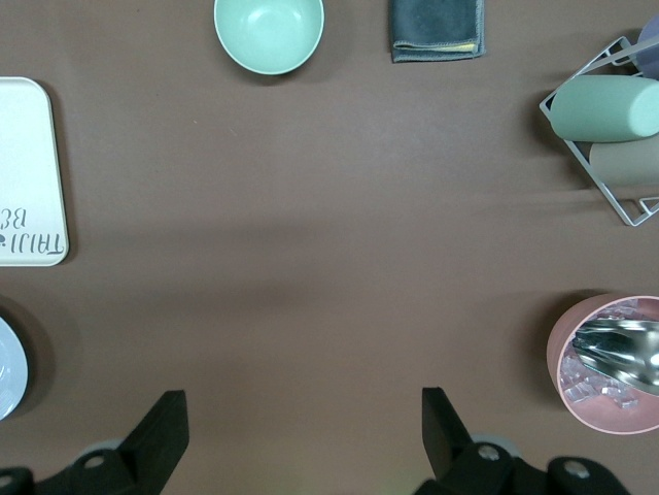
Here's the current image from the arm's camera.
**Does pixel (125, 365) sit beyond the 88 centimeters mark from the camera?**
no

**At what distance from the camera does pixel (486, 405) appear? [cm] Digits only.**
63.3

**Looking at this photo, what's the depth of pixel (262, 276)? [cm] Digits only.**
59.9

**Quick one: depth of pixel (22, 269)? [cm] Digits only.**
60.3

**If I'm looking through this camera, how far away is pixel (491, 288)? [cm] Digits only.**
59.6

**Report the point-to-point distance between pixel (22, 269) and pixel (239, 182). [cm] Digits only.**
36.5

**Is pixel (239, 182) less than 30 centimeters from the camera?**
no

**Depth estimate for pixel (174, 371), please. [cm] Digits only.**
63.0

